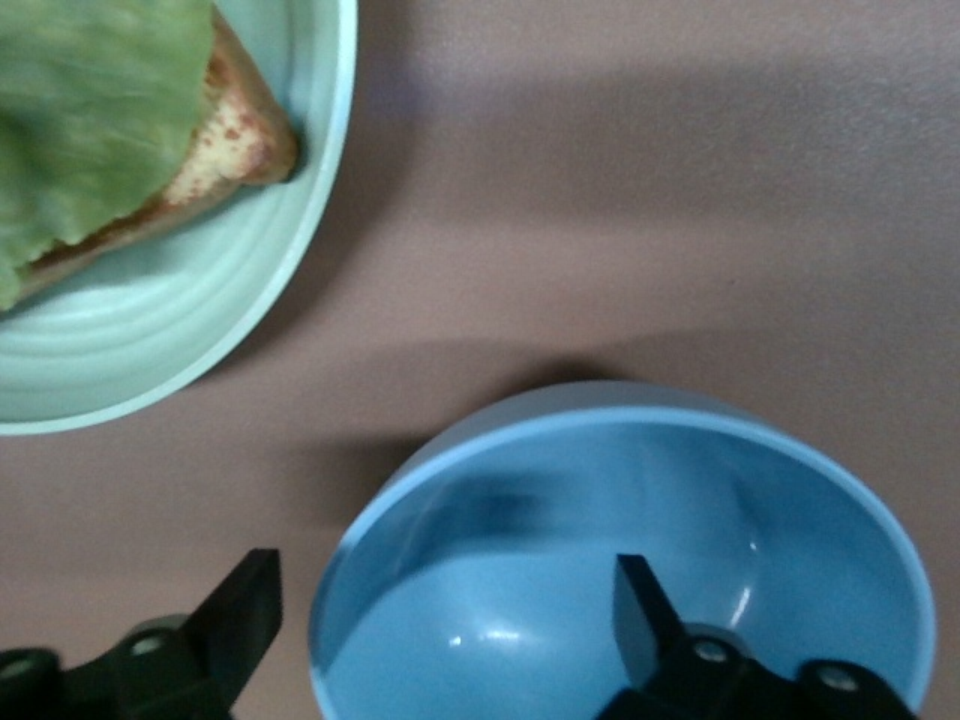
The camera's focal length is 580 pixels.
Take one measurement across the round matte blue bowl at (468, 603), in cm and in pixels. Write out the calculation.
True span ≈ 11.8 cm
Edge pixels: (334, 558), (909, 540)
Span in the image = sqrt((909 - 334)^2 + (558 - 540)^2) = 575 px
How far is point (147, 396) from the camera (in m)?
0.141
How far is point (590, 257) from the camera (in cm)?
15.0
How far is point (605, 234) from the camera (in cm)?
14.8
